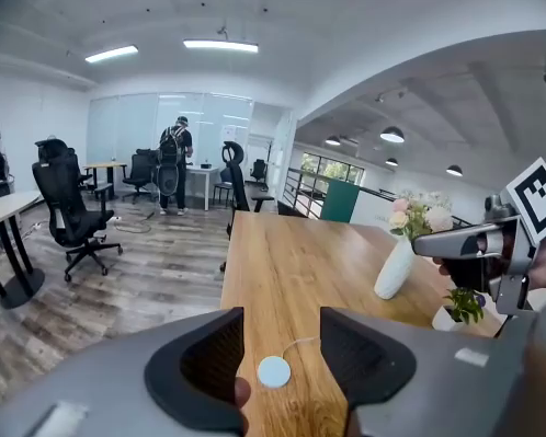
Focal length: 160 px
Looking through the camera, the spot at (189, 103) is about 303.6 centimetres away.
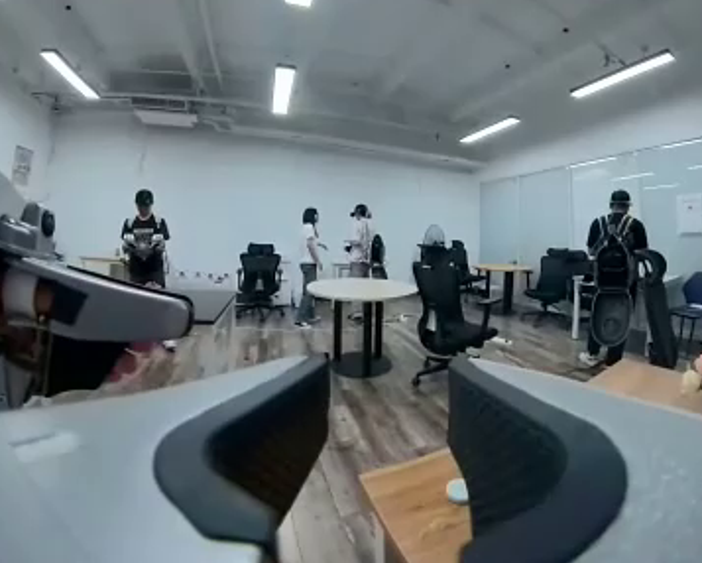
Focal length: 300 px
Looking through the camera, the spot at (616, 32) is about 183.3 centimetres away.
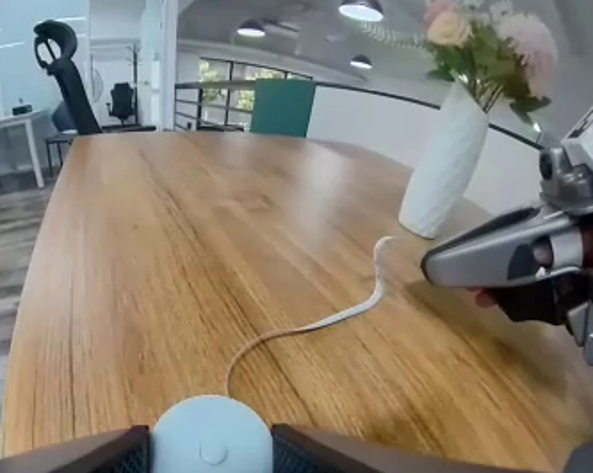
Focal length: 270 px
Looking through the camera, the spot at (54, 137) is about 213.4 centimetres away.
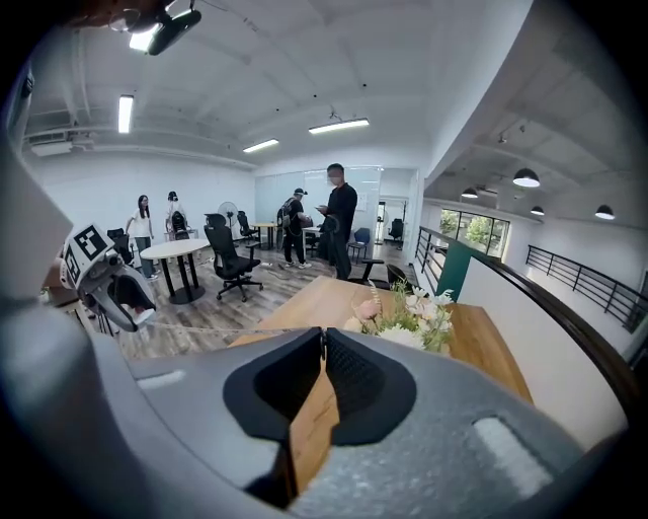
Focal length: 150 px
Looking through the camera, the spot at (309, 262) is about 352.2 centimetres away.
